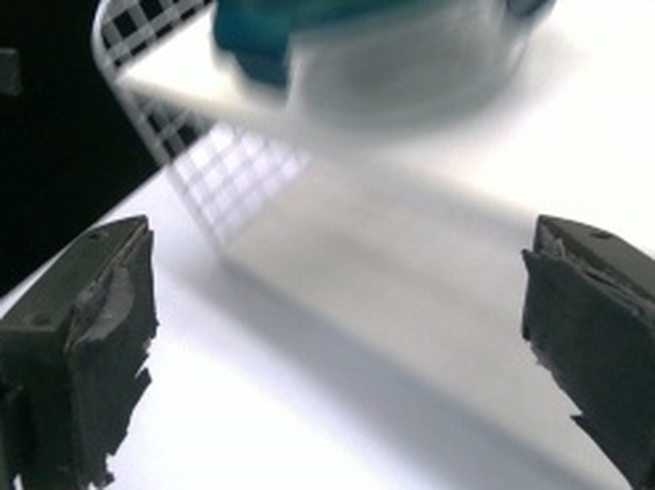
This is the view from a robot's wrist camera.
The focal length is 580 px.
Tell me which of point <224, 319> and point <409, 417> sits nearer to the lens.
A: point <409, 417> B: point <224, 319>
-> A
Tell me which of point <645, 297> and point <104, 154> sits nearer to the lens.
A: point <104, 154> B: point <645, 297>
-> B
Tell me which of point <613, 303> and point <417, 144> sits nearer to the lens.
A: point <613, 303> B: point <417, 144>
-> A
How far away does point <327, 448> sit from the point where this was shot?
A: 39.2 cm B: 18.3 cm
-> A
need distance point <224, 319> to point <613, 303>
A: 75.9 cm B: 131.5 cm C: 43.7 cm
-> C
